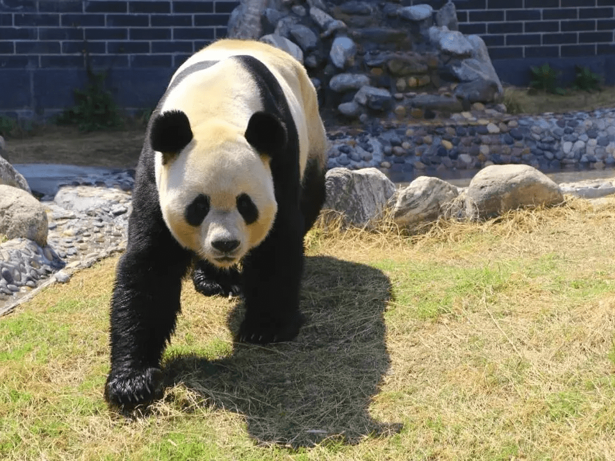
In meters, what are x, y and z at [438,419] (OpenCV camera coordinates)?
(0.58, 0.83, 3.77)

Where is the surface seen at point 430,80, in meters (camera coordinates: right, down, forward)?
(1.75, -2.13, 12.19)

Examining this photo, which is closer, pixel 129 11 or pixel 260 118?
pixel 260 118

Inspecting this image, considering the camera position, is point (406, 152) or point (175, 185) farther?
point (406, 152)

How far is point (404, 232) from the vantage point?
22.5 ft

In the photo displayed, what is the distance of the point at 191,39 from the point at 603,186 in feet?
24.7

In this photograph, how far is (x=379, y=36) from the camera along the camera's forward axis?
40.3ft

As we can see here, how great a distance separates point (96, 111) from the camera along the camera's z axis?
13076mm

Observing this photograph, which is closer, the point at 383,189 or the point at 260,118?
the point at 260,118

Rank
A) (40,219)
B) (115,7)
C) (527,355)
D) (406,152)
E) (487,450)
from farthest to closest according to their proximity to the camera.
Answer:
(115,7) → (406,152) → (40,219) → (527,355) → (487,450)

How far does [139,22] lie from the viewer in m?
13.3

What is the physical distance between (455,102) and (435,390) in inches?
330

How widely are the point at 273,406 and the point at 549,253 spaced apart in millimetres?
2731

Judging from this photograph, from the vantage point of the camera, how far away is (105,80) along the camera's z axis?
13364mm

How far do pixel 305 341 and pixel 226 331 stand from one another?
50 centimetres

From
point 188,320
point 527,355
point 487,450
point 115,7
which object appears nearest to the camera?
point 487,450

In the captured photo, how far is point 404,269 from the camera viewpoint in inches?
229

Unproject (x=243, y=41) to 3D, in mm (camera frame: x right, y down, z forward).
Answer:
(-421, -1234, 5619)

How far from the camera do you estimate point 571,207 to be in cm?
717

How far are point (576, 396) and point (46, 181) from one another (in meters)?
6.96

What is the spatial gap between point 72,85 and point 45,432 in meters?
10.2

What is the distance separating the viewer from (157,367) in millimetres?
4194

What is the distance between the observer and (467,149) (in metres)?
11.3
